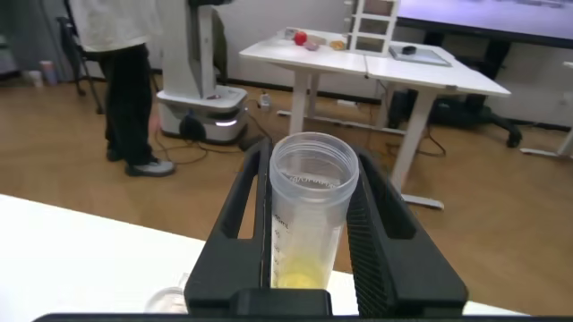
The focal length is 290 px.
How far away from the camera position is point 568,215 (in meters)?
1.702

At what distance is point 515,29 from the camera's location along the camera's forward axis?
219.2 centimetres

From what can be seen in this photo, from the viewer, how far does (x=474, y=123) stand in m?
2.626

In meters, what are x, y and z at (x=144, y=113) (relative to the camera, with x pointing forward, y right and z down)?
(1.545, -0.745, -0.272)

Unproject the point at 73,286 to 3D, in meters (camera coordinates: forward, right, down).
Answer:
(0.322, -0.236, 0.137)

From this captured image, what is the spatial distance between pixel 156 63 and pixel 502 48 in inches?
131.39

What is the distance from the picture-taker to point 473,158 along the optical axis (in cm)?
220.2

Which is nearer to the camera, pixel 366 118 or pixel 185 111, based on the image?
pixel 185 111

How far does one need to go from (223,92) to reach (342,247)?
1.387 m

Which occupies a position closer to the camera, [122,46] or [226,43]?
[122,46]

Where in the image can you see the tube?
(308, 215)

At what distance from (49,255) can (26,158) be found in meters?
1.849

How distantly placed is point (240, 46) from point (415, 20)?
5.541ft

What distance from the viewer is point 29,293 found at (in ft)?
1.020

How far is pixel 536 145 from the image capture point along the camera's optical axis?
8.255ft

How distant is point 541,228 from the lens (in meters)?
1.579

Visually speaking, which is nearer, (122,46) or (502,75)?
(122,46)

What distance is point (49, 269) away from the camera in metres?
0.337
